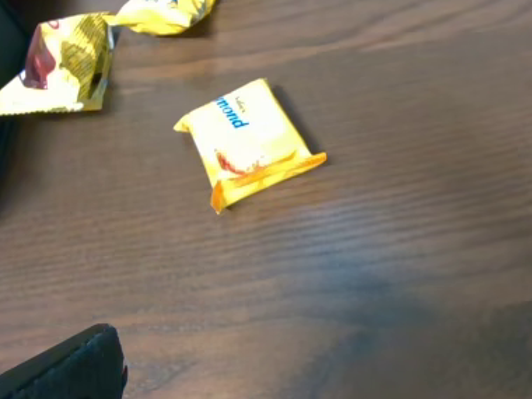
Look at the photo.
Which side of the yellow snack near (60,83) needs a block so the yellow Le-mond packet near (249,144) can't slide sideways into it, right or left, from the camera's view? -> right
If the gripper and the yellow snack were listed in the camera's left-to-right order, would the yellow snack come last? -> no
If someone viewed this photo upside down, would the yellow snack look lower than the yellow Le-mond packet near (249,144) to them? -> yes
